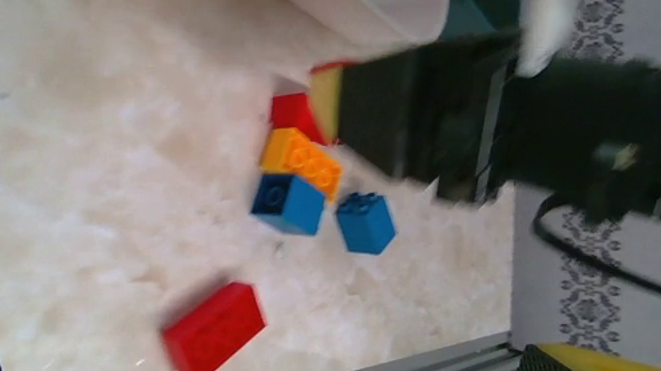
Which side of the small blue square brick at pixel (364, 220), left or right in the camera view, faces away from the red lego at pixel (225, 323)?
A. right
B. left
A
Which one, the small blue square brick at pixel (364, 220) or the red lego at pixel (225, 323), is not the rightmost of the two?
A. the red lego
B. the small blue square brick
A
